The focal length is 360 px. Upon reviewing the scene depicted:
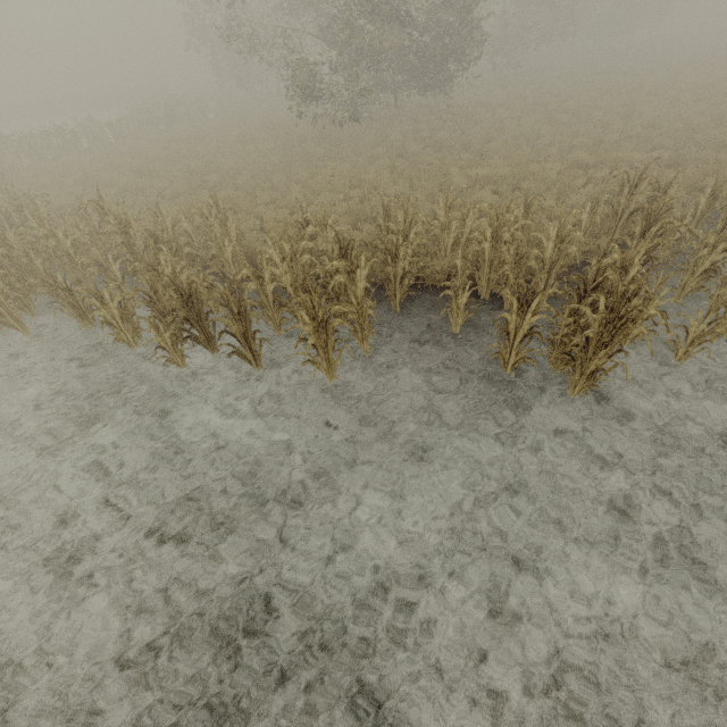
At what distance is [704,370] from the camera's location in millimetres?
5918

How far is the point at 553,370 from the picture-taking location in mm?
6191

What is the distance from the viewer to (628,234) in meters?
8.30

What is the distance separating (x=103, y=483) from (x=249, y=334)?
308 centimetres

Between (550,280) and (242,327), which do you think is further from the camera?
(550,280)

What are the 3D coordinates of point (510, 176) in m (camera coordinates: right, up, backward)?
(5.34, 6.79, -13.20)

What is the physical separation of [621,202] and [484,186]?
16.9 ft

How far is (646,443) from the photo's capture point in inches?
200

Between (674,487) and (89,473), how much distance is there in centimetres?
818

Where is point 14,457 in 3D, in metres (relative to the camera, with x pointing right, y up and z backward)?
(-5.68, -1.52, -5.91)

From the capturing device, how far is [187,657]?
12.4ft

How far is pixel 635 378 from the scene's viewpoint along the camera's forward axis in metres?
5.91

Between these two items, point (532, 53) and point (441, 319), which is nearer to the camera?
point (441, 319)

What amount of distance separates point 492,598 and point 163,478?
4649 millimetres

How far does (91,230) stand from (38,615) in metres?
10.4

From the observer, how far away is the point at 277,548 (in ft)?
14.7

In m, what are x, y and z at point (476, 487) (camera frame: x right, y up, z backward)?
(1.50, -1.65, -4.81)

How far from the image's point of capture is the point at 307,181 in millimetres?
14305

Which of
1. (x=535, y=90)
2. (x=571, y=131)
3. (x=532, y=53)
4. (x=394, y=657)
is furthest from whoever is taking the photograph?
(x=532, y=53)

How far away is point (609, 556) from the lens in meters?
4.11

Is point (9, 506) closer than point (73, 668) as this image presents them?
No

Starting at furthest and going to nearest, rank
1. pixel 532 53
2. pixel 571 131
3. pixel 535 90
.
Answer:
pixel 532 53 > pixel 535 90 > pixel 571 131
